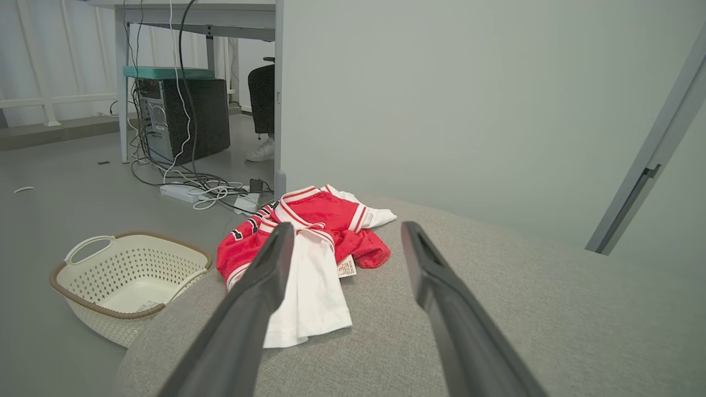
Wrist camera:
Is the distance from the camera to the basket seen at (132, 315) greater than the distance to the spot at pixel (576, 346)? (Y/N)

Y

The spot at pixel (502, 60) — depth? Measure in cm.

About 63.6cm

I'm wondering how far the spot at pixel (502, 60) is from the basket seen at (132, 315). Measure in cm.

About 96.0cm

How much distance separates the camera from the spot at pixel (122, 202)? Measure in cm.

About 118.5cm

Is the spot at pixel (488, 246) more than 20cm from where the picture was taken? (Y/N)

Y

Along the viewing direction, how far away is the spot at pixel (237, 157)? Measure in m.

About 1.977m

